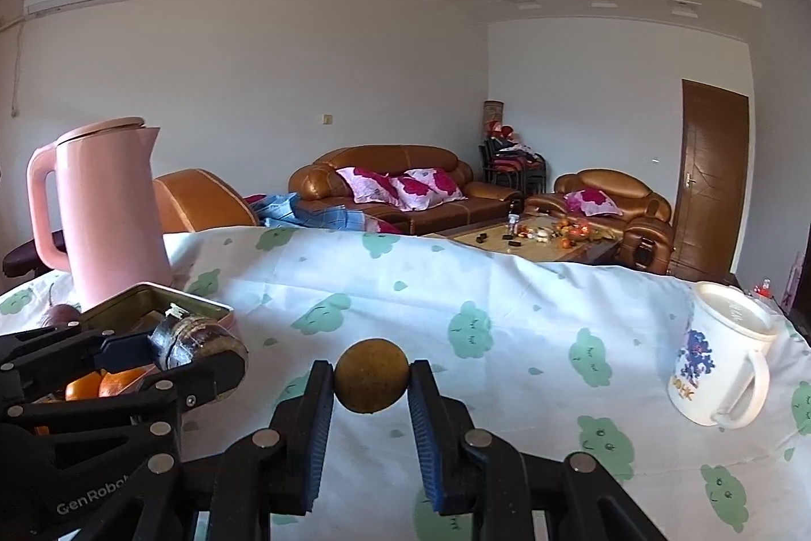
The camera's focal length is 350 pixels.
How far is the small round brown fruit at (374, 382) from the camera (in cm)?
11.7
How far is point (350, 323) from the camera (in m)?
0.336
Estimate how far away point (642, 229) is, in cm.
230.6
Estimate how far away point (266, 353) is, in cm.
29.7
